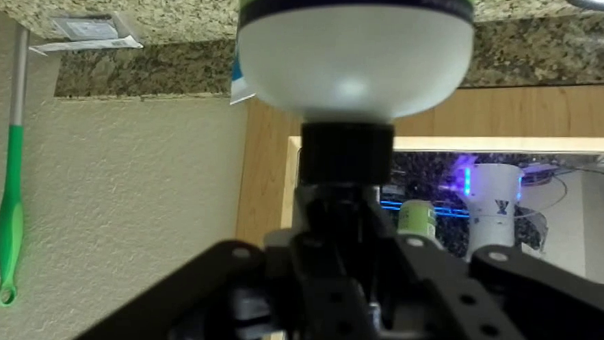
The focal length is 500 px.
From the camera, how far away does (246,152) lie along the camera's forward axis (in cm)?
61.8

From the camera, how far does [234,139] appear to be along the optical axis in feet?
2.11

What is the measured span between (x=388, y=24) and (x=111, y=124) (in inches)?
25.43

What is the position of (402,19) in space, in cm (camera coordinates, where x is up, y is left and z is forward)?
(3.5, -2.3, 12.0)

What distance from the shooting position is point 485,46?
1.908 feet

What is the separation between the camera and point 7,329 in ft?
2.21

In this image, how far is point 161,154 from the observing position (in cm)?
66.7

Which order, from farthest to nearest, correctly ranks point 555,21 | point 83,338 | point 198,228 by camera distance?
point 198,228, point 555,21, point 83,338

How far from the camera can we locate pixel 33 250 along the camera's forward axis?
68.8 centimetres

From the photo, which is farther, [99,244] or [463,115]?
[99,244]

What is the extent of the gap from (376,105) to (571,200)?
6.224 feet

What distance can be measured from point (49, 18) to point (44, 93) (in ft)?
0.45

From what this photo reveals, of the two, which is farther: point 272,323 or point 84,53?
point 84,53

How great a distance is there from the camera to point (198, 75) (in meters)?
0.66

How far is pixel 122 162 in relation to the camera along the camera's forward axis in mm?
679

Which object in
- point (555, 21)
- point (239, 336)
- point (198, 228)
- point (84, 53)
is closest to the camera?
point (239, 336)

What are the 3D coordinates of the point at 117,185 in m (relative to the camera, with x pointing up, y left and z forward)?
(-0.022, 0.255, 0.674)

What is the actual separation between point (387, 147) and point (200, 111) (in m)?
0.55

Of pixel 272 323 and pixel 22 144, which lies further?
pixel 22 144

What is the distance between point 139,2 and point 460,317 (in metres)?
0.59

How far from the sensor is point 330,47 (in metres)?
0.12

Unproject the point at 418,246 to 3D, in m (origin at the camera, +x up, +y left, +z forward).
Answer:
(-0.019, -0.029, 0.130)

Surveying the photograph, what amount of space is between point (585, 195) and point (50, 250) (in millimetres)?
1714
